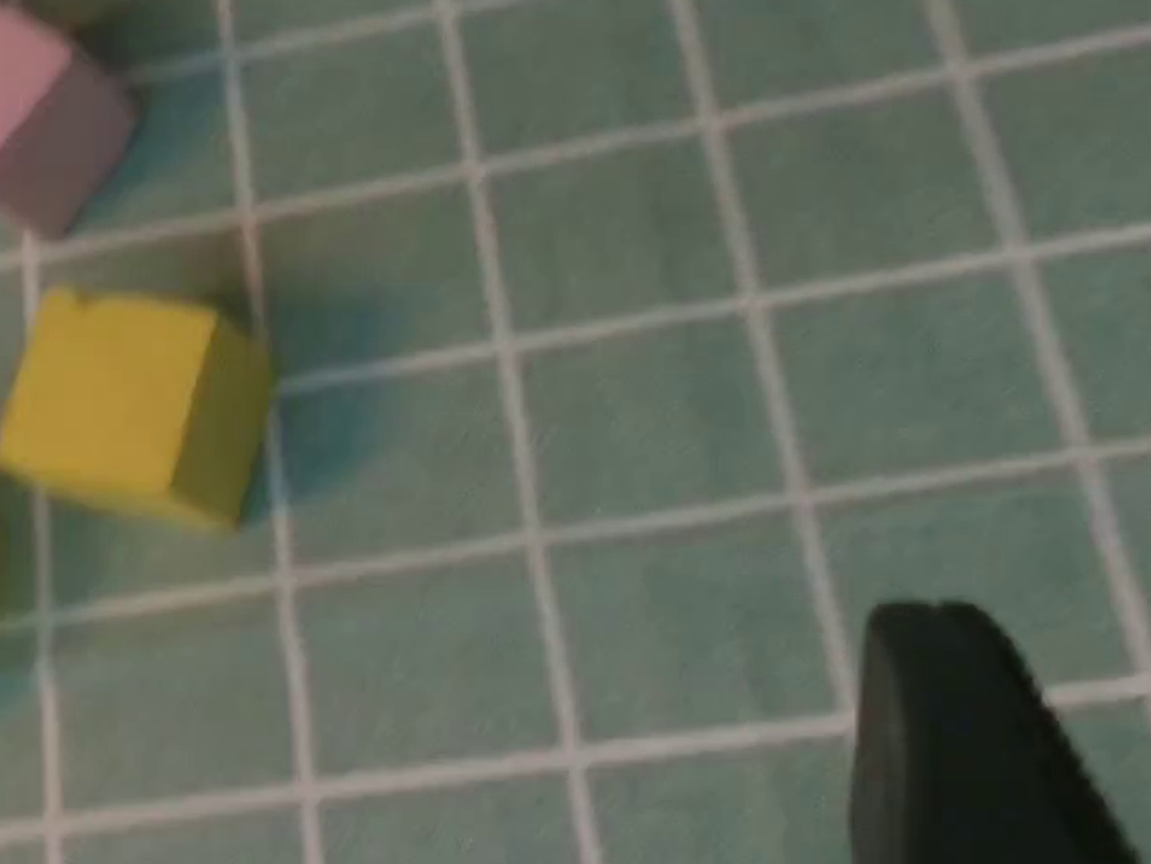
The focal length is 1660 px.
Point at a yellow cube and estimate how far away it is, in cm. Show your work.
Pixel: (134, 418)
Edges: (18, 374), (261, 435)
Size in the image = sqrt((261 - 18)**2 + (435 - 374)**2) = 251 px
Real size ~ 4.6 cm
Distance from the camera = focal length * real size / size in the image = 1660 * 4.6 / 251 = 30.4 cm
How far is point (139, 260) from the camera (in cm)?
34.2
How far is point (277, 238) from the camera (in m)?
0.337
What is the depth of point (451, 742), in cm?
29.1
